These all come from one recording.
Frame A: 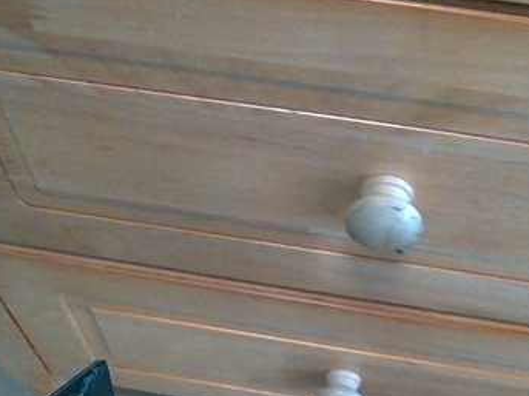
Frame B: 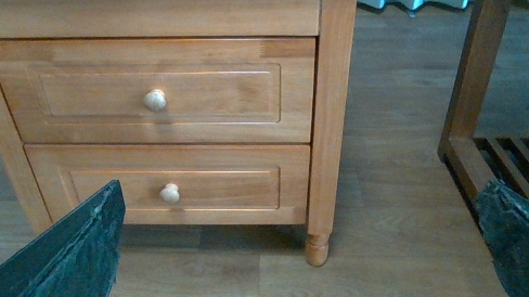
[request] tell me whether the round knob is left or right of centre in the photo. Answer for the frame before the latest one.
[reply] right
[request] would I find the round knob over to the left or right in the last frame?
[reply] left
